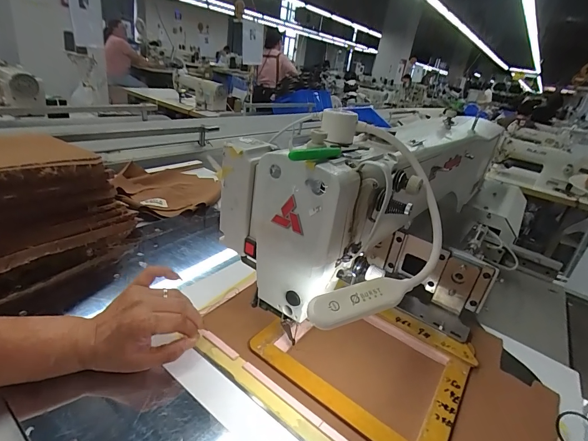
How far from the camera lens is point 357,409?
0.36 m

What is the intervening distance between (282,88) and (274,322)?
2.48 metres

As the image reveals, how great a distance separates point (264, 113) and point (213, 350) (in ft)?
6.49

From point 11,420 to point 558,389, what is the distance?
63.1 cm

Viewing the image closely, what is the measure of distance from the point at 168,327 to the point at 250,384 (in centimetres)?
11.3

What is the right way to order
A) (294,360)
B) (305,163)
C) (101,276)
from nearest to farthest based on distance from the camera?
1. (305,163)
2. (294,360)
3. (101,276)

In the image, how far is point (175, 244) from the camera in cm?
61.2

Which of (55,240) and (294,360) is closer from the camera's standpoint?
(294,360)

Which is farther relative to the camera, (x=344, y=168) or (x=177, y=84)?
(x=177, y=84)

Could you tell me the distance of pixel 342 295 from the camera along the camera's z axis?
0.28 m

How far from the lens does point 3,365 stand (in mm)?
306

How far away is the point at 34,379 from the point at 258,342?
233 millimetres

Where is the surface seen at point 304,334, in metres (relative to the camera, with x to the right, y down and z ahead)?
(0.015, 0.154, 0.448)

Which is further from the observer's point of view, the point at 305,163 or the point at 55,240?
the point at 55,240

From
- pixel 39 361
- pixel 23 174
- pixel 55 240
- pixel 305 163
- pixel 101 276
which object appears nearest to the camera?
pixel 305 163

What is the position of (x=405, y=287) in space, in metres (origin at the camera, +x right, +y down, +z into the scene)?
(0.102, 0.062, 0.303)

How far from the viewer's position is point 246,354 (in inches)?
16.10

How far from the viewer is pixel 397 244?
0.54 m

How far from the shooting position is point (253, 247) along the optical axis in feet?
1.21

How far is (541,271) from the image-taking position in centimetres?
62.4

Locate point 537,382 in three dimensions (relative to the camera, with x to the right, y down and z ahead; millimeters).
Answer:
(319, 213, 432)

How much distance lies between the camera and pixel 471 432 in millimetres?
355

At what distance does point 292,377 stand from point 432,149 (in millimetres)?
360
